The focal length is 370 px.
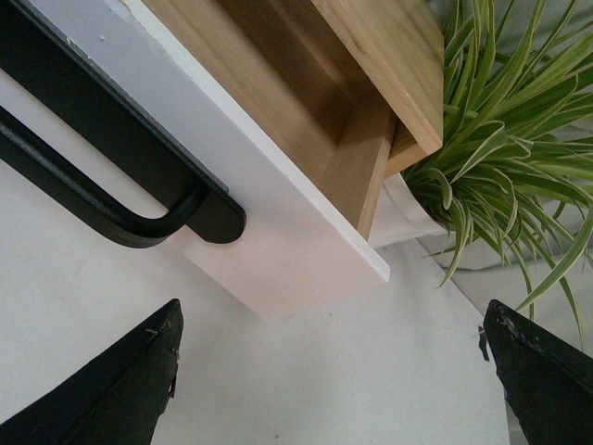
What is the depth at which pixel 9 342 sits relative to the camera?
21.3cm

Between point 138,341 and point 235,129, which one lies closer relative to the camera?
point 138,341

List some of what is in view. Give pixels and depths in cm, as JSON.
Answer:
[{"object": "spider plant", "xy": [500, 140], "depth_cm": 27.3}]

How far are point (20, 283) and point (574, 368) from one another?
0.899 ft

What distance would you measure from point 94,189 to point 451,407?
58.2cm

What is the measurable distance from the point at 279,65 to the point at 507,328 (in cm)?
25.7

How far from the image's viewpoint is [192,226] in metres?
0.153

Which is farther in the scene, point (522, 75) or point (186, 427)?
point (522, 75)

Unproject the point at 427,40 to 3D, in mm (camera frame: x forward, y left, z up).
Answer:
(328, -117, 167)

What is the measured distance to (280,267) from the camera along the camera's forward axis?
0.160 m

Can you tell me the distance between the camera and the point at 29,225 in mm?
242

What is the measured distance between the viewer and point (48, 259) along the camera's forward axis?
24.3 cm

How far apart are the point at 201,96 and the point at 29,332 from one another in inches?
7.80

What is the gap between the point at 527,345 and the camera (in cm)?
8.3

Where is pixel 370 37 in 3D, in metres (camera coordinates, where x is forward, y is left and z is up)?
(0.204, -0.041, 0.105)

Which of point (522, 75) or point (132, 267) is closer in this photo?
point (132, 267)

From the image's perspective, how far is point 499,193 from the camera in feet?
1.214

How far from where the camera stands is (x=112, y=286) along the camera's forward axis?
265mm
